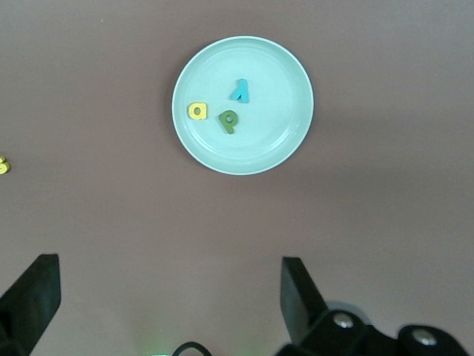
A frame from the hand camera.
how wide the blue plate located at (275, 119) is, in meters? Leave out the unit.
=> 0.197
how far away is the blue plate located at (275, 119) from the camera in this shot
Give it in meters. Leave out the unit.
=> 0.552
